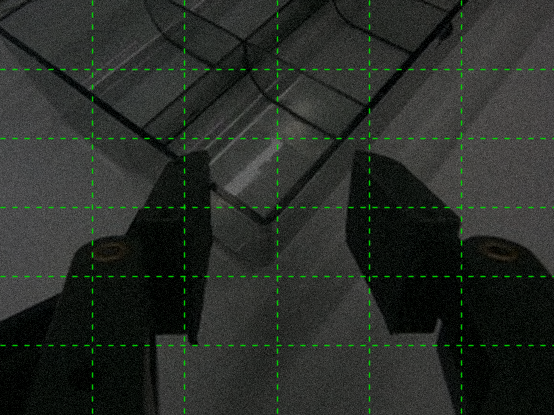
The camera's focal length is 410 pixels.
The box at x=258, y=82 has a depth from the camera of 17 centimetres.
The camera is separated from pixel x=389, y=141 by 16 centimetres.
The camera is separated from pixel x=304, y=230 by 14 centimetres.
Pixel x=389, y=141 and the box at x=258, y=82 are 6 centimetres apart.
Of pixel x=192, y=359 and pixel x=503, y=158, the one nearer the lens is pixel x=192, y=359.
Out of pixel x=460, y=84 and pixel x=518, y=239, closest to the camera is pixel x=518, y=239.
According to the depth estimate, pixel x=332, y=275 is 14 centimetres from the camera.
